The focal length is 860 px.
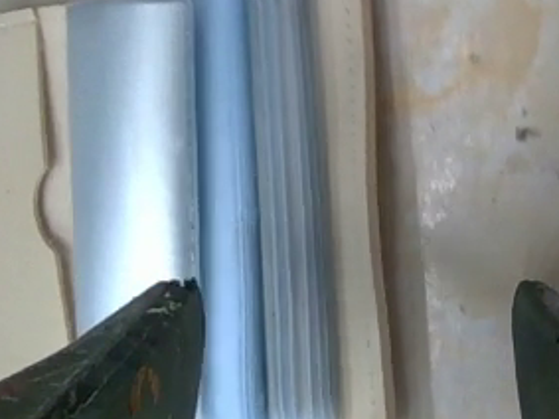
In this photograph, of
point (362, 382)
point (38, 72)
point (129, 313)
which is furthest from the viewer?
point (38, 72)

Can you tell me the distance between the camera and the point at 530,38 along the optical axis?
0.14 meters

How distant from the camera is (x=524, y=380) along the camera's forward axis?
133 millimetres

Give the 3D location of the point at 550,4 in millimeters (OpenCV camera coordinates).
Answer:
(47, -35, 141)

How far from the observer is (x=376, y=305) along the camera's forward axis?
0.17 meters

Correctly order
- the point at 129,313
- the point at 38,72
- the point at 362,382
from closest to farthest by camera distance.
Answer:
the point at 129,313, the point at 362,382, the point at 38,72

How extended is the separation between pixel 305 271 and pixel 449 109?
0.04 m

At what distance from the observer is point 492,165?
0.15 meters

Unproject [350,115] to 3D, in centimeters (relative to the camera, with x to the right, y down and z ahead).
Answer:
(1.5, -1.9, 17.0)

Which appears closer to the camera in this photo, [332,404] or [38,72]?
[332,404]

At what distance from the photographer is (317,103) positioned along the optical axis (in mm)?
173

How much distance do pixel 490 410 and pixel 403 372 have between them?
0.02 metres

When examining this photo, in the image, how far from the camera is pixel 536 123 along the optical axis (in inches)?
5.74

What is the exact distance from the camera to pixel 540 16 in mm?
143

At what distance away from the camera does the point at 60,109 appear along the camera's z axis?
0.22m

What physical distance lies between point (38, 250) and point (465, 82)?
0.13 metres

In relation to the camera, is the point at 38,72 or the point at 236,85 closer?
the point at 236,85

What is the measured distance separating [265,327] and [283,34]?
59mm

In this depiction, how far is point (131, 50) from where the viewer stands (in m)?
0.18

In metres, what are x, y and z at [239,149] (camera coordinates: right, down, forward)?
(-0.007, -0.012, 0.174)

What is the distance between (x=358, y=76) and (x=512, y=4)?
3.5cm

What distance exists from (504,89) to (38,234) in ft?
0.45
